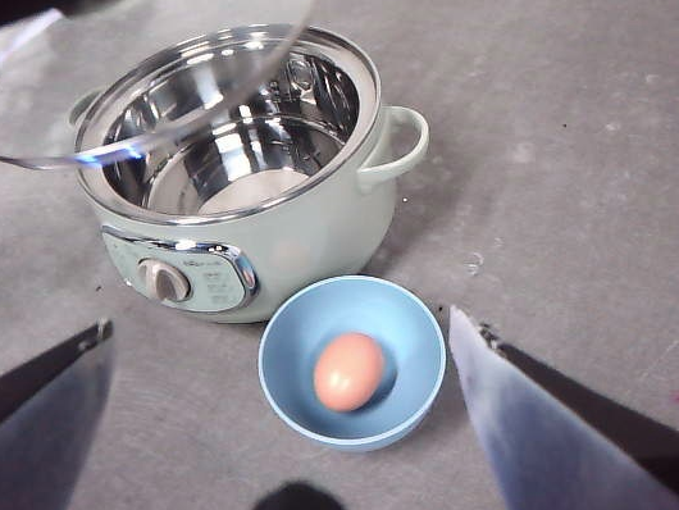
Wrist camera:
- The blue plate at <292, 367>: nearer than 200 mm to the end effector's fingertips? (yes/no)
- no
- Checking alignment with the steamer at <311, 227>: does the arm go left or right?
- The lateral correction needed for the steamer at <311, 227> is to the right.
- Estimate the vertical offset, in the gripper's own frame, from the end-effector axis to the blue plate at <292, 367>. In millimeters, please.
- The up/down move of the end effector in its own frame that lines it up with the blue plate at <292, 367> is 167 mm down.
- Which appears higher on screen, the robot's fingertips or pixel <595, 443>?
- The robot's fingertips are higher in the picture.
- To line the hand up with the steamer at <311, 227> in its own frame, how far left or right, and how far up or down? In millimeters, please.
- Aligning the claw with the steamer at <311, 227> in the tool frame takes 16 mm right and 68 mm down.
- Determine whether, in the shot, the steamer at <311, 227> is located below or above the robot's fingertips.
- The steamer at <311, 227> appears above the robot's fingertips in the shot.
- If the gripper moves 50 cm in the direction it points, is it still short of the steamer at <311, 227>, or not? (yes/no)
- no
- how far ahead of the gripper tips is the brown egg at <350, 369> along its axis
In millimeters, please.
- Along where the gripper points, the separation between its tips and the brown egg at <350, 369> is 204 mm.
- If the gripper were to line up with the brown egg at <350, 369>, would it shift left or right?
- To bring the tool in line with the brown egg at <350, 369>, nudge it right.
